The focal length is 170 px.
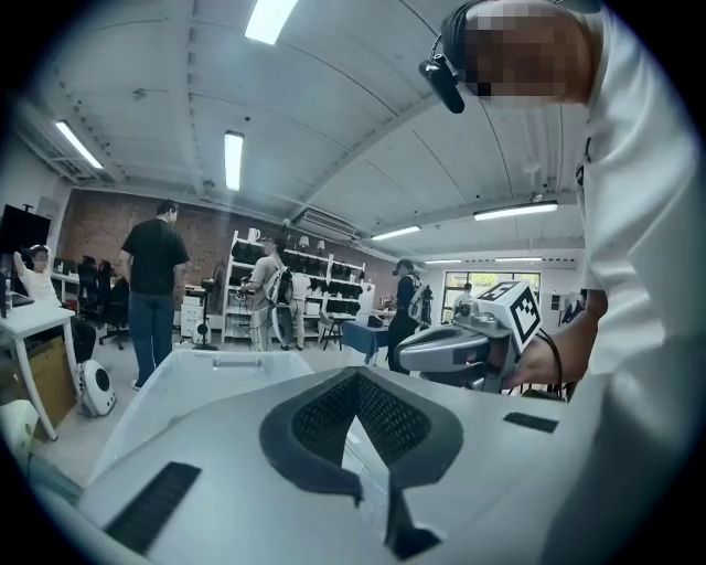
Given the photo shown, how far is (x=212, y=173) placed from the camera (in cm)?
206.9

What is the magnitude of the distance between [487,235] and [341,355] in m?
4.05

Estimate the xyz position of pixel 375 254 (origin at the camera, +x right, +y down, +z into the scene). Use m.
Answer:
(0.688, -0.805, 4.729)

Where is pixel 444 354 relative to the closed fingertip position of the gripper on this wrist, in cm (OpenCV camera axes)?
(9.5, 2.8, 5.3)

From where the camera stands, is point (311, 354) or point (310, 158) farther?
point (311, 354)

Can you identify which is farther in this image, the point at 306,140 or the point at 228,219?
the point at 228,219

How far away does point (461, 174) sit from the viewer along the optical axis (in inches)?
68.29

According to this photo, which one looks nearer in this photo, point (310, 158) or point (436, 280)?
point (310, 158)

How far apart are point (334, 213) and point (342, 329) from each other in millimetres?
2430

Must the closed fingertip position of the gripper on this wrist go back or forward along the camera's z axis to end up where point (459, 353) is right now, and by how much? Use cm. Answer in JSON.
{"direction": "forward", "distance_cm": 5.0}

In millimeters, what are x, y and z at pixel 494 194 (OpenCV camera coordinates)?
(2136, -1309, 1861)

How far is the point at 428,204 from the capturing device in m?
2.60

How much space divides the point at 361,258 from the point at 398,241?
3.761 feet

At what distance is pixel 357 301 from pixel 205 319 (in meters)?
3.18

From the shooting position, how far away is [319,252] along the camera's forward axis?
363.2cm

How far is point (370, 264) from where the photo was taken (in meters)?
4.69

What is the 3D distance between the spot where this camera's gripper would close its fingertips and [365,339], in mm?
1920

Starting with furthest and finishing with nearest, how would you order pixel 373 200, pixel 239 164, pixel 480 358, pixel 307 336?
pixel 307 336, pixel 373 200, pixel 239 164, pixel 480 358

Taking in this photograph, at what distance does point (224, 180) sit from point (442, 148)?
11.313 ft

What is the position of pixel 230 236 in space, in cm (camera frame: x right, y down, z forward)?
(-254.2, -95.3, 296.5)

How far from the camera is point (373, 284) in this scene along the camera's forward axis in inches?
183.99

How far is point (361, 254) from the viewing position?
455.2 centimetres

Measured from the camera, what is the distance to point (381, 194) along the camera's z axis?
101.45 inches

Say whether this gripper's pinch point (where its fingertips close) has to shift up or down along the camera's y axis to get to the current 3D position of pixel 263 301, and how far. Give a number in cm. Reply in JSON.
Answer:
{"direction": "down", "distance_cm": 16.7}

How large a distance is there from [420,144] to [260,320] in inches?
105.19

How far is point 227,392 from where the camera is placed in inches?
17.38

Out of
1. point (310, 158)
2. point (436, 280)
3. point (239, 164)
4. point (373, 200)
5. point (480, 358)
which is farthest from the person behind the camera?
point (436, 280)
